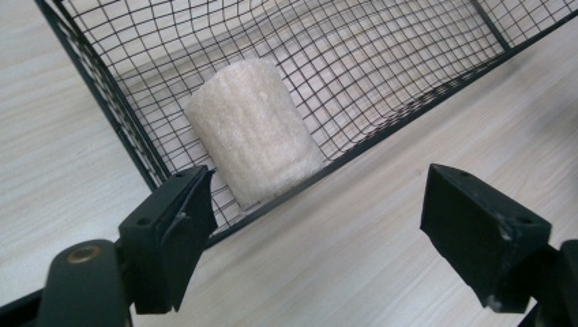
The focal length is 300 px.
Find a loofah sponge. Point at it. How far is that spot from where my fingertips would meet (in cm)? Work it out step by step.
Where the fingertips would meet: at (314, 183), depth ≈ 11.4 cm
Loofah sponge: at (246, 120), depth ≈ 16.7 cm
Forward = object depth − fingertip depth = 16.7 − 11.4 = 5.3 cm
Right of the fingertips ≈ -3.4 cm
Down from the fingertips ≈ -3.2 cm
Total distance = √(forward² + right² + down²) = √(5.3² + (-3.4)² + (-3.2)²) = 7.1 cm
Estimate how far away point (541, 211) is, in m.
0.281
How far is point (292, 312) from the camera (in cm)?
20.9
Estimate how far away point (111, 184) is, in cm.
19.9
